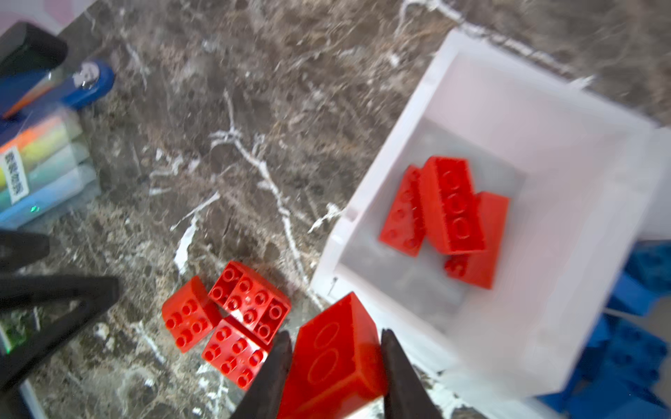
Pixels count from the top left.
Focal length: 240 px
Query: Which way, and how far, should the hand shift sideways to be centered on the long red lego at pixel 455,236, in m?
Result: It's 0.080 m to the right.
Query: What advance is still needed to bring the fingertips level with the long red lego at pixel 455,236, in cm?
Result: Approx. 6.9 cm.
